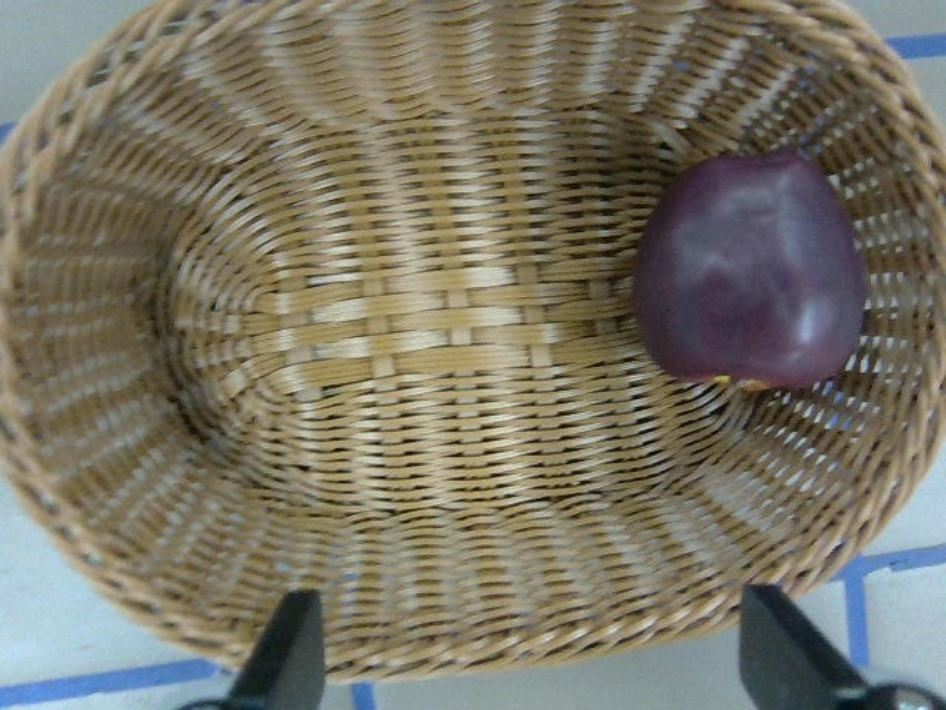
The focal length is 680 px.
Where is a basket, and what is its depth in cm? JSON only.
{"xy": [320, 348], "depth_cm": 28.7}
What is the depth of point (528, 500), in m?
0.30
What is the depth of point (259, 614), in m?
0.24
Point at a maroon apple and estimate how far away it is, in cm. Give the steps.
Position in the image: (750, 284)
Endpoints: (637, 269), (863, 269)
Size in the image = 863 - 637 = 226 px
True size ≈ 7.5 cm
Distance = focal length · true size / size in the image = 680 · 7.5 / 226 = 22.6 cm
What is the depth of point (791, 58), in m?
0.25
